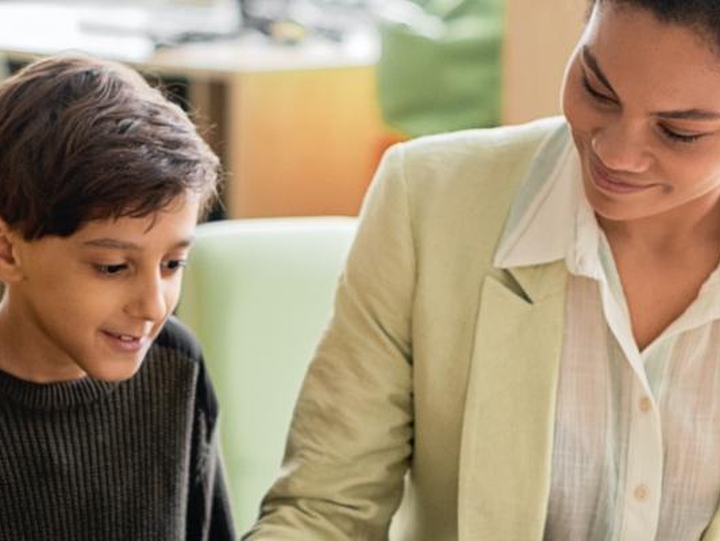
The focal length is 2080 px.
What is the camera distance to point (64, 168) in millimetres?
1483

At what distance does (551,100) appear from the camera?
3.05 meters

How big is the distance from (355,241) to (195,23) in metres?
2.63

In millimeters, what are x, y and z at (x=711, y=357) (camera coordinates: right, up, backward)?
(274, -68, -1670)

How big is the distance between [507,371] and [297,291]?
43cm

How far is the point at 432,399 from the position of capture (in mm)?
1686

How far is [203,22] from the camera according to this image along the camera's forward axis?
4.29 meters

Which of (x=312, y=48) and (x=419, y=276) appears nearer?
(x=419, y=276)

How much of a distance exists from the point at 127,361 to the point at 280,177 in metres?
2.21

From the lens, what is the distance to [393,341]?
169 centimetres

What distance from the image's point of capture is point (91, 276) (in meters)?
1.50

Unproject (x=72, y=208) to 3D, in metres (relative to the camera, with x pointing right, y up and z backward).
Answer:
(-0.21, 0.04, -1.48)

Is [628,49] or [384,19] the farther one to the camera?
[384,19]

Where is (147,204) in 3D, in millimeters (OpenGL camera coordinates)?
(-152, 47, -1490)

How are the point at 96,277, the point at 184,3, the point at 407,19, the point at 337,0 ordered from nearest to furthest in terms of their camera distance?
the point at 96,277
the point at 407,19
the point at 337,0
the point at 184,3

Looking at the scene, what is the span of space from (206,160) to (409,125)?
1871 millimetres

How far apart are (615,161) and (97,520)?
472 mm

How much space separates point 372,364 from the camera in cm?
168

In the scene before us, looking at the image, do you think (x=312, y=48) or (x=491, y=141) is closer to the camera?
(x=491, y=141)

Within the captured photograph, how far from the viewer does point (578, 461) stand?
5.46 feet

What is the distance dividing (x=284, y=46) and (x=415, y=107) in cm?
64

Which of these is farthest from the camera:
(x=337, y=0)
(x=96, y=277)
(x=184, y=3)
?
(x=184, y=3)

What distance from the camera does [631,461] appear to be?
1652mm
